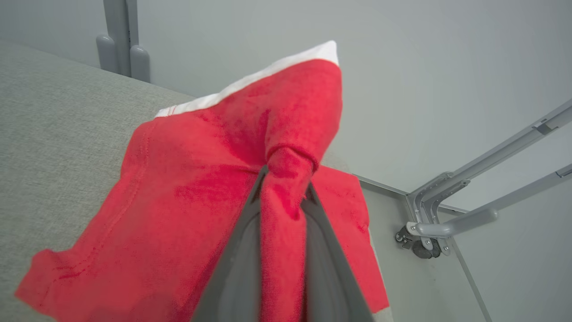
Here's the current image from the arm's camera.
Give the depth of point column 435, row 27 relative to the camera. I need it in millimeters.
I'd estimate 446 millimeters.
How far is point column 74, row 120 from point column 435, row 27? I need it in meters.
Roughly 0.614 meters in a straight line.
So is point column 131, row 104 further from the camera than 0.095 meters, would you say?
Yes.
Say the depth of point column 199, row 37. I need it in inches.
Around 18.5 inches.
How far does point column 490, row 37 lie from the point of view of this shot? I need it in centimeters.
I'd say 43.5 centimeters.
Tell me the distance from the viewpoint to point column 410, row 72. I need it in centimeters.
Looks like 52.6 centimeters.
